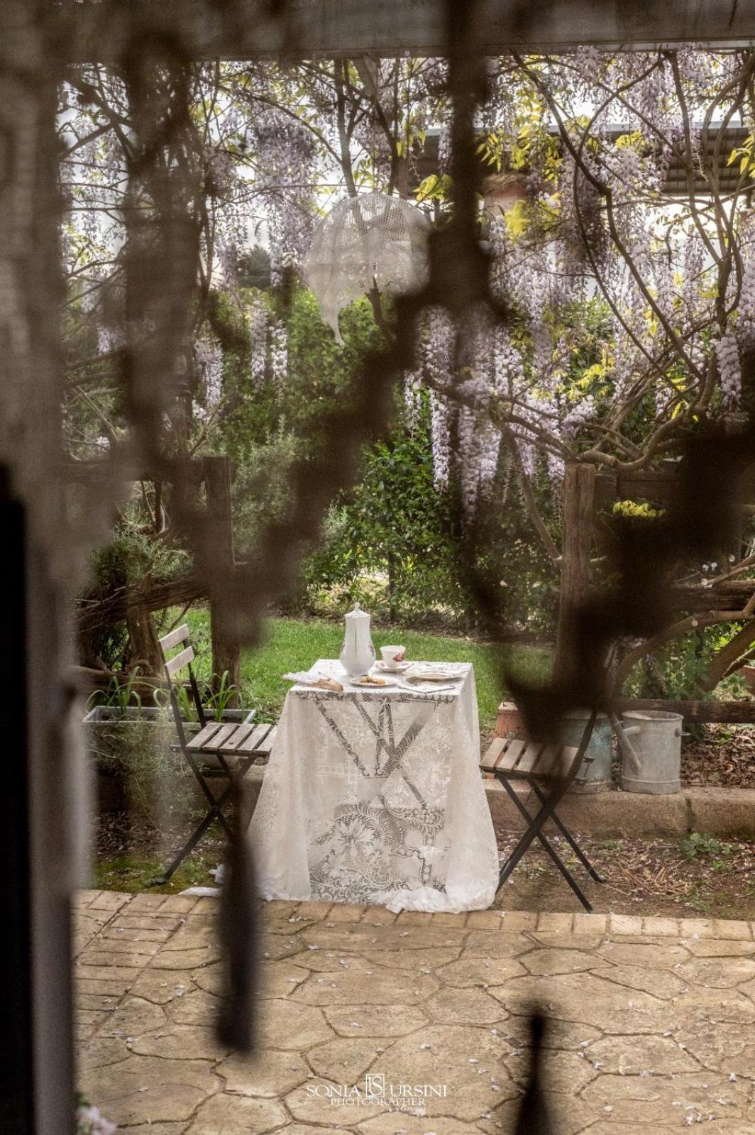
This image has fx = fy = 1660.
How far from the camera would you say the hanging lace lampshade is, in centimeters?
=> 456
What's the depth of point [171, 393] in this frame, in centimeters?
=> 462
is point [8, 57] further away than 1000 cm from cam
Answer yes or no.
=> No
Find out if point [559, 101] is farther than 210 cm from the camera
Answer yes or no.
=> Yes
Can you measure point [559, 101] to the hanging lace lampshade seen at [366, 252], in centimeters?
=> 65
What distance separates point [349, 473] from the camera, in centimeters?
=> 463
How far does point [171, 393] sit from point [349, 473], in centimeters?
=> 54
